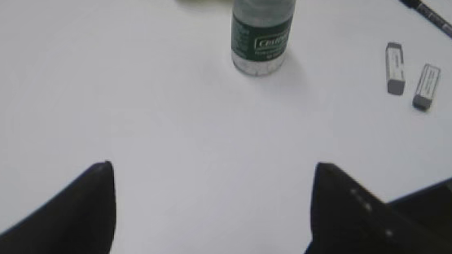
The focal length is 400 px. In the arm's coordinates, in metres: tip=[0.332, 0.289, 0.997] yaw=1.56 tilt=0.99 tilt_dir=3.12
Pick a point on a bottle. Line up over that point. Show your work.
Bottle: pixel (264, 1)
Where the gripper would land: below the image
Offset right in the image ~ 0.053 m
Offset up in the image ~ 0.223 m
Image right, in the arm's axes = (cos(yaw), sin(yaw)) = (cos(1.56), sin(1.56)) = (0.011, 1.000)
Image up, in the arm's axes = (-sin(yaw), cos(yaw)) = (-1.000, 0.011)
Move = offset right * image right + offset up * image up = 0.053 * (0.011, 1.000) + 0.223 * (-1.000, 0.011) = (-0.222, 0.055) m
New position = tip + move = (0.332, 0.289) + (-0.222, 0.055) = (0.110, 0.344) m
Distance to move = sqrt((-0.222)**2 + 0.055**2) = 0.229 m
Lined up already (within 0.02 m)? 0.229 >= 0.02, so no
